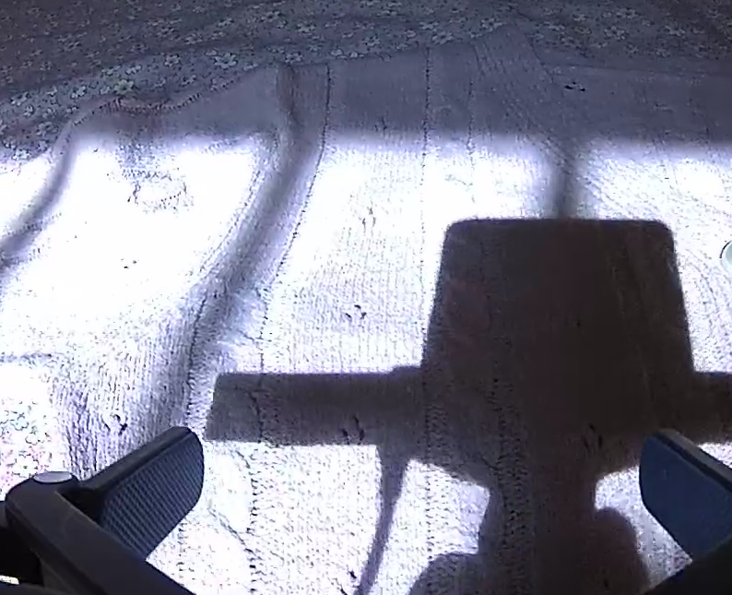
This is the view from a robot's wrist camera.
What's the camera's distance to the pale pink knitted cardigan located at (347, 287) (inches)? Maybe 9.8 in.
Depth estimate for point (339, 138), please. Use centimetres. Close to 30.1 cm.
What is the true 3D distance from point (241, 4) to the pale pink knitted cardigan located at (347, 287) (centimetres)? 25.5 cm
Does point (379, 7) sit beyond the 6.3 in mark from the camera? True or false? true
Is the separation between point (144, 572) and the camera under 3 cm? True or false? false
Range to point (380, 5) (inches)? I'd estimate 15.2 in.
